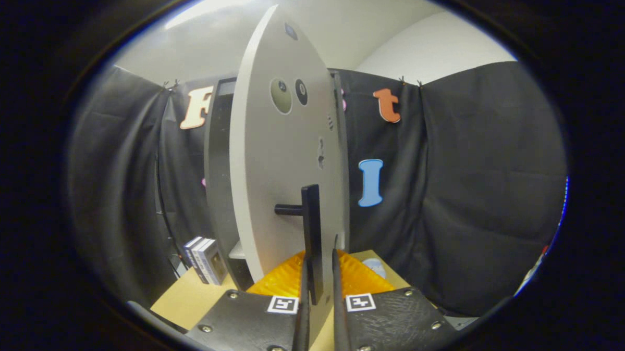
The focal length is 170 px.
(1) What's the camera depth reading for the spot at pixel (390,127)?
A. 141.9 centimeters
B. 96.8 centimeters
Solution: B
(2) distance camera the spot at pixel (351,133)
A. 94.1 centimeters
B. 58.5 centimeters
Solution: A
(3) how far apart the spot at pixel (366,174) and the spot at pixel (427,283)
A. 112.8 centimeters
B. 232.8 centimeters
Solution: A
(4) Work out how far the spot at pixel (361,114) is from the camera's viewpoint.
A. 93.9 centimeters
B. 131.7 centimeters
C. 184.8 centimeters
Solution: A
